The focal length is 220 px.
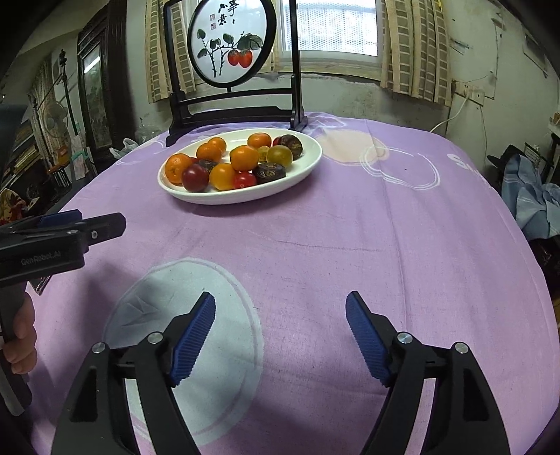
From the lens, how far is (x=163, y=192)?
0.301 m

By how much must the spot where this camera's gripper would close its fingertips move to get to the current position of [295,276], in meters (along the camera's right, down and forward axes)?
(0.012, -0.004, 0.054)

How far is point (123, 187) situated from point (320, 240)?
15.02 inches

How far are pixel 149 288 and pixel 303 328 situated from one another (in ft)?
0.485

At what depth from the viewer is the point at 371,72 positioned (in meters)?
0.716

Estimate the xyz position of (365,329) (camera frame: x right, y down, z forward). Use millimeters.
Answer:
(37, 40, 85)

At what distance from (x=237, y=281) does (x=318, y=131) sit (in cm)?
39.8

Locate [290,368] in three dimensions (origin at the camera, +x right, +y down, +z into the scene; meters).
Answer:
(0.006, 0.088, 0.127)

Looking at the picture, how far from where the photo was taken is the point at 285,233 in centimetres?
22.2

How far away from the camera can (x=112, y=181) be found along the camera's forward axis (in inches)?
14.06

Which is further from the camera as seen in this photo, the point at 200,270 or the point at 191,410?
the point at 200,270

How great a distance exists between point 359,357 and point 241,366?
0.083m

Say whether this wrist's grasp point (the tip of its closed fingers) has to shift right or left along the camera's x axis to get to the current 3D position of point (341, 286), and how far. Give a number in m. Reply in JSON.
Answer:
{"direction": "right", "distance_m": 0.049}

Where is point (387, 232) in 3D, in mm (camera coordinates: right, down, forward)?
(115, -6, 212)

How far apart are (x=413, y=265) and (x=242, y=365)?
6.80 inches

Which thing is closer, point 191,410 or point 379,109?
point 191,410

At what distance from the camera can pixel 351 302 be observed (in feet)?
0.342

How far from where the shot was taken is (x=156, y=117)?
1.165 metres

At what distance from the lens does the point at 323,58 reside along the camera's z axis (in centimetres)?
75.2

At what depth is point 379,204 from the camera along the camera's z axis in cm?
24.5

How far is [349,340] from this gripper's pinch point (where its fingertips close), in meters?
0.061

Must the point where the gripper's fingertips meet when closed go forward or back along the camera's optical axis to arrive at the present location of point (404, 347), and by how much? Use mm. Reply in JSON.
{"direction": "back", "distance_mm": 66}

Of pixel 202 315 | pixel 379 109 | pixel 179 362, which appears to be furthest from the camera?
pixel 379 109

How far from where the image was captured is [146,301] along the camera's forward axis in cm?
16.6

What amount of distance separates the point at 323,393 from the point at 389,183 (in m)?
0.272

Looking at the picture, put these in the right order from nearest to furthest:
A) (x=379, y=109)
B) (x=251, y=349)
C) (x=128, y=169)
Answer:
(x=251, y=349), (x=128, y=169), (x=379, y=109)

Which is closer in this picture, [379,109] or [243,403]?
[243,403]
